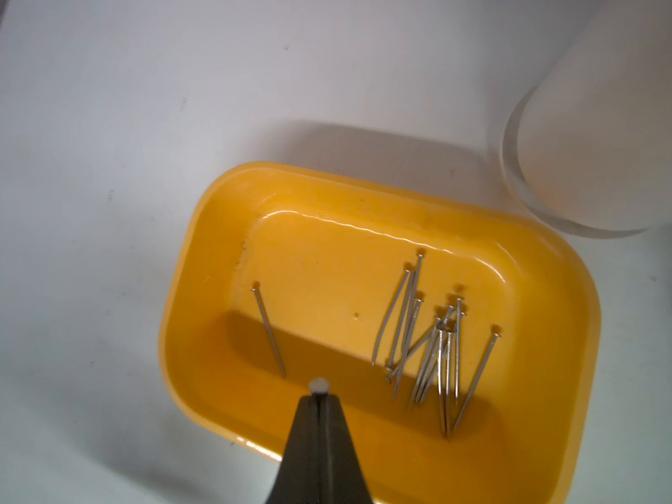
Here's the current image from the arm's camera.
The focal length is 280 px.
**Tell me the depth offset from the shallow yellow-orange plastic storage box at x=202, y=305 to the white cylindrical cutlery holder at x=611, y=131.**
-7.7 cm

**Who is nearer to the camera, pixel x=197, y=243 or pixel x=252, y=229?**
pixel x=197, y=243

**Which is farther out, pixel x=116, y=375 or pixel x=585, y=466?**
pixel x=116, y=375

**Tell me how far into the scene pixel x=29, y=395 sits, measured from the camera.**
26.0 cm

